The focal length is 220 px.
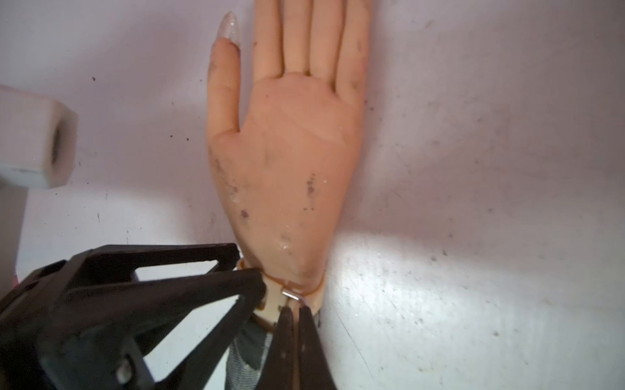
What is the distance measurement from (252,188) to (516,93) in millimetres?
129

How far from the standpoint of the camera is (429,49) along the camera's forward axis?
0.108m

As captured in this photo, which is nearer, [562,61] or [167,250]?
[562,61]

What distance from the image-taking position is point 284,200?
11.1 cm

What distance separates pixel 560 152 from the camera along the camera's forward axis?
0.095m

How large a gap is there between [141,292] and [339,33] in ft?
0.472

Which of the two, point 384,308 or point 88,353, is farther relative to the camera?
point 384,308

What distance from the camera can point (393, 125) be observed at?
0.118 m

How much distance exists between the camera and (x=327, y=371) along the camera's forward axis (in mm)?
62

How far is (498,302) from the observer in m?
0.112

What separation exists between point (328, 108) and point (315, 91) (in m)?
0.011

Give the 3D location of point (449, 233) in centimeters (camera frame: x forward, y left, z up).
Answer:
(11.6, -7.7, -1.9)

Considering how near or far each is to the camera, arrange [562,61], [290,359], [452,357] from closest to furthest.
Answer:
[290,359], [562,61], [452,357]

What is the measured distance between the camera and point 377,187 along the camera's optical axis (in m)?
0.126

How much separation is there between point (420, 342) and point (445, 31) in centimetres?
15.7

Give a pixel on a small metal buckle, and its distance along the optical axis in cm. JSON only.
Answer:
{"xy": [291, 293], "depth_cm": 11.7}

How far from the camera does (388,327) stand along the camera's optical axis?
13.7cm

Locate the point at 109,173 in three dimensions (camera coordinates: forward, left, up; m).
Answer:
(0.230, 0.205, 0.021)
